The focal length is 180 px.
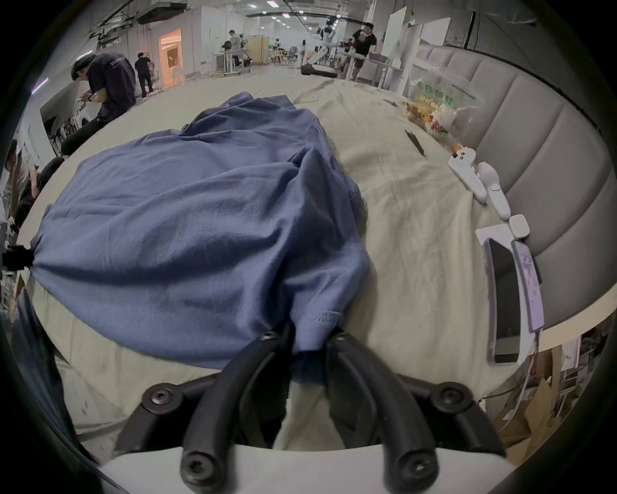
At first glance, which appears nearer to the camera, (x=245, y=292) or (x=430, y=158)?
(x=245, y=292)

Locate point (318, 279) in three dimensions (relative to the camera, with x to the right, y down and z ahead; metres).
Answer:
(0.006, 0.021, 0.115)

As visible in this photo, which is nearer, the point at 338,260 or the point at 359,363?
the point at 359,363

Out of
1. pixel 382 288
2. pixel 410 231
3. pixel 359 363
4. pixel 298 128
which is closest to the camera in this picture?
pixel 359 363

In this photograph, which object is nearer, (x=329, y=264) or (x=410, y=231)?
(x=329, y=264)

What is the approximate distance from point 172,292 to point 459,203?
36.9 cm

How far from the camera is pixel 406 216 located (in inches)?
7.23

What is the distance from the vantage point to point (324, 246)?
0.133 metres

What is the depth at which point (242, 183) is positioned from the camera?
0.143m

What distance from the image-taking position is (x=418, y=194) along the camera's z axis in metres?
0.208

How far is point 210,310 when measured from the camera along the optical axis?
110 millimetres

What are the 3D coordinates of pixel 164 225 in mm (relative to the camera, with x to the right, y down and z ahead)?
(-122, -18, 121)

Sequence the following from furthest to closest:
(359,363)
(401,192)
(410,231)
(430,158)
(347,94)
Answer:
(347,94), (430,158), (401,192), (410,231), (359,363)

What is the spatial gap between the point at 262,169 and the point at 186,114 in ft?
1.214

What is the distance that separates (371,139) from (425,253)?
218 millimetres

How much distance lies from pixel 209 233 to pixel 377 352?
6.01 inches

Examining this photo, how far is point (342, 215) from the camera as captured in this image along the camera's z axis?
0.143 m

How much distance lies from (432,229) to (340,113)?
11.99 inches

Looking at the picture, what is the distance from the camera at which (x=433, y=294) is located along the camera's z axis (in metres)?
0.142

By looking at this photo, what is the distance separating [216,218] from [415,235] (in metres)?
0.191

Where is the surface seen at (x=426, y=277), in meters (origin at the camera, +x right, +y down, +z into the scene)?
(0.112, 0.029, 0.150)

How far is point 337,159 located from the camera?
220 mm

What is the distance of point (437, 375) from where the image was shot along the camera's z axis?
10.6 cm
